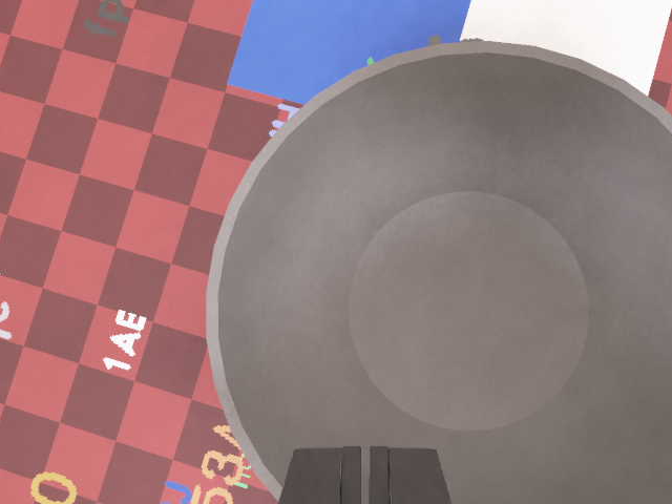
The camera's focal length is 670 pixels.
The vector from the bowl near (489, 284) to pixel (504, 368) has a length of 1.0 inches.
From where the picture was taken, pixel (508, 147) is about 7.5 inches away.
In this photo, of the bowl near (489, 284) and pixel (578, 492), the more distant one is the bowl near (489, 284).
Looking through the camera, pixel (361, 78) is about 6.6 inches away.
Measured point to point, pixel (578, 492) and pixel (191, 453) are 4.5 inches apart.
